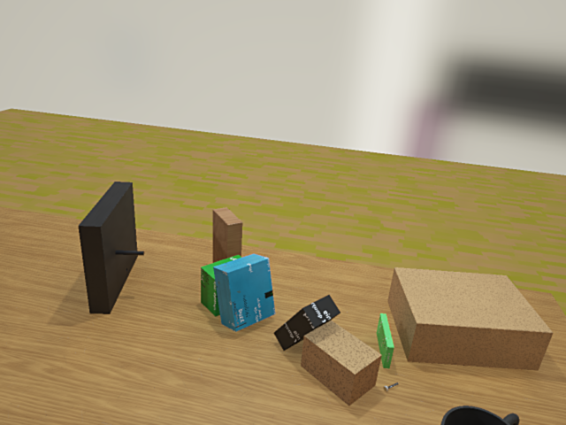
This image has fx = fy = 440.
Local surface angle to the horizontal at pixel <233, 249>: 90 deg
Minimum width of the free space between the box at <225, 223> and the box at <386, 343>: 25.9 cm
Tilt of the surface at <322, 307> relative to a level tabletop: 34 deg
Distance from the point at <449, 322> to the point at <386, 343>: 9.4 cm
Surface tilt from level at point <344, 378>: 90 deg
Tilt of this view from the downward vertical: 66 deg
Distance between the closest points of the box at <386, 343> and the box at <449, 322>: 2.6 cm
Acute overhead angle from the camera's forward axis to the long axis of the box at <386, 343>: 2 deg
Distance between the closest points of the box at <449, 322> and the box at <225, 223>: 26.5 cm
